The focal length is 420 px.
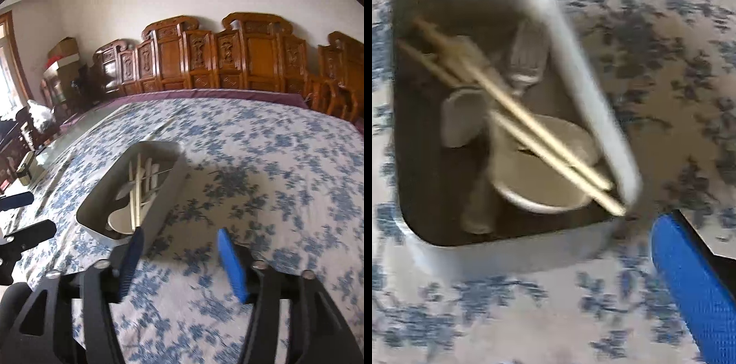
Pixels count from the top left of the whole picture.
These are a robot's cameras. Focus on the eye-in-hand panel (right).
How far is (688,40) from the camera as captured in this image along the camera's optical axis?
0.37 m

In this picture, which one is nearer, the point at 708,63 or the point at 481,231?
the point at 481,231

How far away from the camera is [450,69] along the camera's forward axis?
0.27m

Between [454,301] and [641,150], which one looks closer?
[454,301]

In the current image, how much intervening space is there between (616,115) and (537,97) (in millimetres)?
59

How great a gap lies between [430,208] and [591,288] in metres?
0.10

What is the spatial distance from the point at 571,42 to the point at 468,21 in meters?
0.10

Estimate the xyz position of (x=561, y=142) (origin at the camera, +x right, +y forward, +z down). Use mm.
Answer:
(4, 246, -23)

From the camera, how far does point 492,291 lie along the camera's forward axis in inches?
8.99

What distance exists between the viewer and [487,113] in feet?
0.83

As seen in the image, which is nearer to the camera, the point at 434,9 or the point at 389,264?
the point at 389,264

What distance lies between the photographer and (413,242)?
0.18 metres

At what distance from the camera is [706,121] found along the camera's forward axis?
0.32 metres

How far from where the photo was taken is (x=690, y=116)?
317 mm

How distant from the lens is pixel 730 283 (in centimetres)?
8.9

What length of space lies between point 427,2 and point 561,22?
0.10 m

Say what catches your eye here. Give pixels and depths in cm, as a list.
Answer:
- fork (530, 56): 31.4 cm
- metal tray (586, 70): 25.4 cm

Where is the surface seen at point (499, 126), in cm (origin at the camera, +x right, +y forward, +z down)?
(-3.3, 25.1, -3.3)
